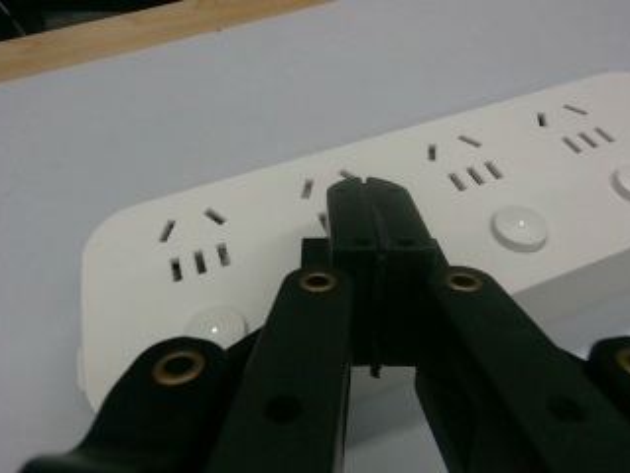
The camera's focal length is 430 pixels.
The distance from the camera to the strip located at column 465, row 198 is 4.8 inches.
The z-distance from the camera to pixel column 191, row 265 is 4.5 inches.
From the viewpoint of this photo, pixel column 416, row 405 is 4.6 inches away.
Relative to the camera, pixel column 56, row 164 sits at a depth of 7.6 inches.
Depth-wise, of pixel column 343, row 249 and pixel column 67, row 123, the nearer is pixel column 343, row 249.
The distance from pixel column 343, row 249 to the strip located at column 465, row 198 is 2.2 inches.
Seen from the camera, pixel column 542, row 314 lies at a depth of 4.8 inches.
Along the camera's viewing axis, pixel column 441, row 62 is 8.8 inches out.
